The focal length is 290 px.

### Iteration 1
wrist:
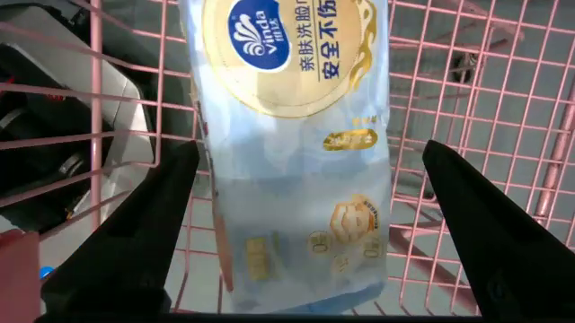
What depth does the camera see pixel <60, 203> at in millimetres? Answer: 741 millimetres

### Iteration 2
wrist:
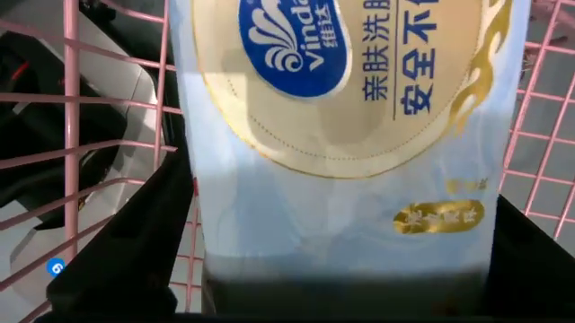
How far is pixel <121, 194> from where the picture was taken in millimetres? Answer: 597 millimetres
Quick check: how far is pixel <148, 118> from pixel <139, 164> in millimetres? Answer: 102 millimetres
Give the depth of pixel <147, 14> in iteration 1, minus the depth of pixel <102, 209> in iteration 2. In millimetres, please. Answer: 167 millimetres
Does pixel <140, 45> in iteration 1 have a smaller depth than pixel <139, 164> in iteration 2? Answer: no
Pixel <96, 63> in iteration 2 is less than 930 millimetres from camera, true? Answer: yes
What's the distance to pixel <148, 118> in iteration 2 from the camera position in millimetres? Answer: 569 millimetres
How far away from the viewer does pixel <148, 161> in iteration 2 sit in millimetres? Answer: 603 millimetres
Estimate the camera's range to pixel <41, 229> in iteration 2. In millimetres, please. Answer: 650 millimetres
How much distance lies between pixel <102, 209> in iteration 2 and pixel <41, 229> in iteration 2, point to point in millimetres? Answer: 172 millimetres
